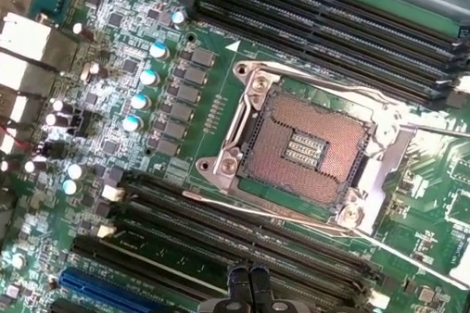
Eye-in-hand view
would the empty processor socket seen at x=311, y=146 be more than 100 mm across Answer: no
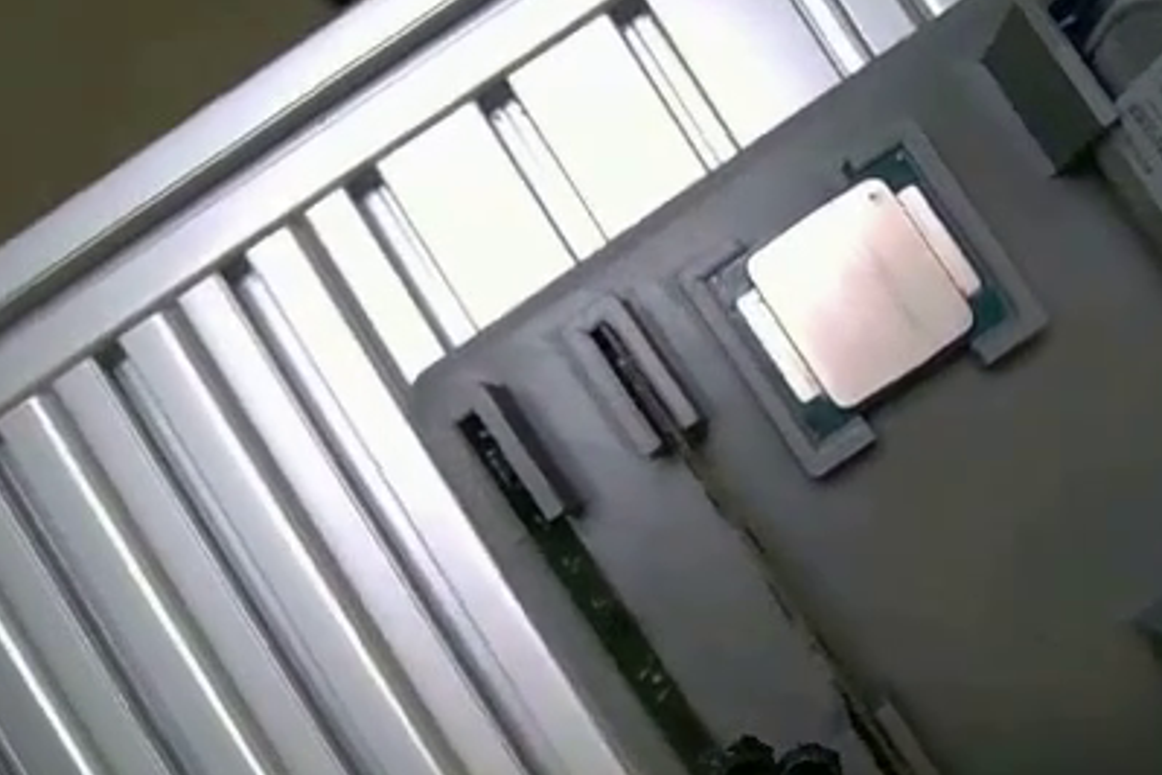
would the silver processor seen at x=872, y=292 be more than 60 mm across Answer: no
